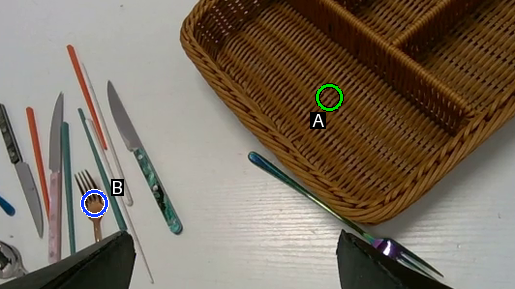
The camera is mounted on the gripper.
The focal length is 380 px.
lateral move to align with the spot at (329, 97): 8.3 centimetres right.
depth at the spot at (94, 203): 44.3 centimetres.
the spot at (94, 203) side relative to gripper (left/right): Left.
